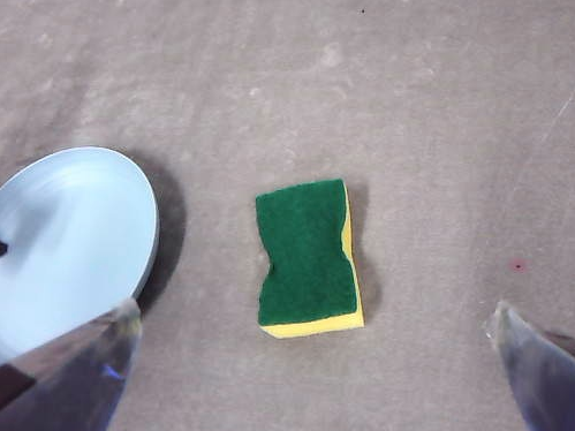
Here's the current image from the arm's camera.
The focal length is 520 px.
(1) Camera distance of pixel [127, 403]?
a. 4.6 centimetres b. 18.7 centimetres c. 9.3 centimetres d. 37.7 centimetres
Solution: d. 37.7 centimetres
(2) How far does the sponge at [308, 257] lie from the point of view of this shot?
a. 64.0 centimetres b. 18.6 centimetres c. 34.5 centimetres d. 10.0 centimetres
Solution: c. 34.5 centimetres
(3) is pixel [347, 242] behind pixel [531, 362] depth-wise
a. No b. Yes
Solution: b. Yes
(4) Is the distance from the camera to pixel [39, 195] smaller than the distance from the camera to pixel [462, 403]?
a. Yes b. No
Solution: b. No
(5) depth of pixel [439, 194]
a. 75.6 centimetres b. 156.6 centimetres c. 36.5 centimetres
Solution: c. 36.5 centimetres
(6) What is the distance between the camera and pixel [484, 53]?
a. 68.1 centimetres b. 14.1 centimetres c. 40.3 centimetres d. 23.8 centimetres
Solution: c. 40.3 centimetres
